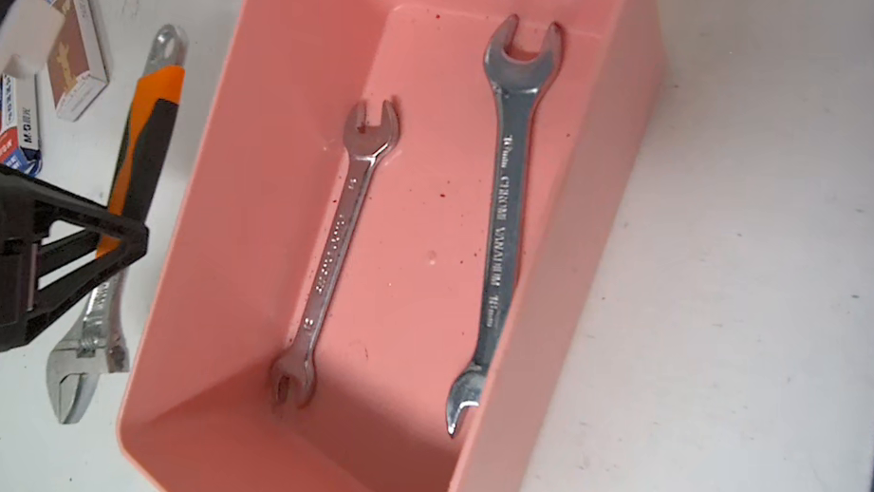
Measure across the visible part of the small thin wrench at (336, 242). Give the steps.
True span ≈ 13.9 cm
Opposite edges: (288, 403), (372, 126)
Apparent span = sqrt((372 - 288)^2 + (403 - 126)^2) = 289 px
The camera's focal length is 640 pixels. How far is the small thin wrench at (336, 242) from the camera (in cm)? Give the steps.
Depth = focal length * true span / apparent span = 640 * 13.9 / 289 = 30.8 cm
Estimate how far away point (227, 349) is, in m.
0.311
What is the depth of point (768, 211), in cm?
22.2
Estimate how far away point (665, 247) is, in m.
0.239
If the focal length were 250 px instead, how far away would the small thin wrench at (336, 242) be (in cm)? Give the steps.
Depth = focal length * true span / apparent span = 250 * 13.9 / 289 = 12.0 cm
